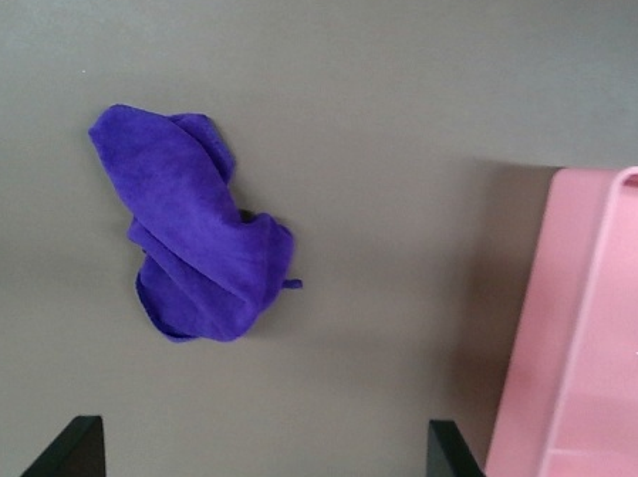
To fix the centring error on the cloth at pixel (x=213, y=270), should the camera be rotated left or right? Answer: left
To put the cloth at pixel (x=213, y=270) dead centre, is aiming the camera a bit more to the right the correct fix? Answer: no
